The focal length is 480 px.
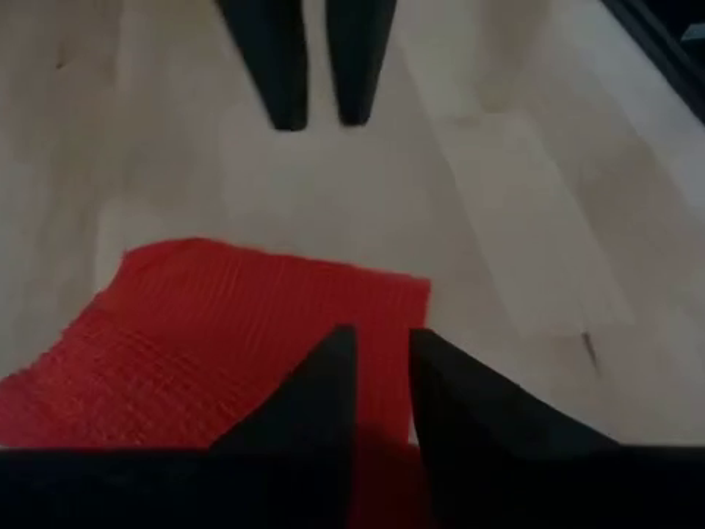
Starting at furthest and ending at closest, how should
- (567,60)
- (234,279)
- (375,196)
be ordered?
1. (567,60)
2. (375,196)
3. (234,279)

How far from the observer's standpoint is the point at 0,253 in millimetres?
141

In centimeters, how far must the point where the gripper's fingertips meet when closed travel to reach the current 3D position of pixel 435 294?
3.9

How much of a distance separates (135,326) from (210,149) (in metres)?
0.07

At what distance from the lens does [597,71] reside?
0.662ft

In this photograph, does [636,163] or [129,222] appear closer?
[129,222]

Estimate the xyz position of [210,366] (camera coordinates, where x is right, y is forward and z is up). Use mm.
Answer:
(-36, 121, -26)

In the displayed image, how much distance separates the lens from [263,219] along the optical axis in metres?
0.15

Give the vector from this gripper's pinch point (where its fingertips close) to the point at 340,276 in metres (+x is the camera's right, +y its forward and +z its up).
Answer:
(-0.011, 0.032, 0.016)

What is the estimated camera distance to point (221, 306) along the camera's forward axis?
0.440ft

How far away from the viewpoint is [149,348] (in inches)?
4.82

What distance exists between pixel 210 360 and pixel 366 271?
2.05 inches

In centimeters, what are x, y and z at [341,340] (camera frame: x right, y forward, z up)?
(-0.2, 9.8, -1.6)

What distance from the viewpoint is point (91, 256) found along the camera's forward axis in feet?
0.47

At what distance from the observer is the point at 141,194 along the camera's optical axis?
155 millimetres

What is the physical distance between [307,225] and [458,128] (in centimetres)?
7.2

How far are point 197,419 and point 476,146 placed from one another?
0.430 feet

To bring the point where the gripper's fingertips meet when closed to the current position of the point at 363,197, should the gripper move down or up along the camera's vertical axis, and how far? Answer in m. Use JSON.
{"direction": "up", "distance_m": 0.042}

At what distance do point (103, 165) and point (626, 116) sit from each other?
0.644 feet

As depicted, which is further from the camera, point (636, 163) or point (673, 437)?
point (636, 163)

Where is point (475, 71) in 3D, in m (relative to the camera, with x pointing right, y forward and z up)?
(0.050, 0.197, 0.080)

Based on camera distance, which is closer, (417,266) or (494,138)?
(417,266)

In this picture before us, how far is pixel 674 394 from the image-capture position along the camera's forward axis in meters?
0.13

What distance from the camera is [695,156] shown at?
7.06 inches

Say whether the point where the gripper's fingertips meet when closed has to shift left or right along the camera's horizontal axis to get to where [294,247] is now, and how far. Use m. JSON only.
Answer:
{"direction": "left", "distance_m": 0.026}

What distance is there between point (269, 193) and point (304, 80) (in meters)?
0.07

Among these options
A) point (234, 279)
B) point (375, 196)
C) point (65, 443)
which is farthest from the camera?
point (375, 196)
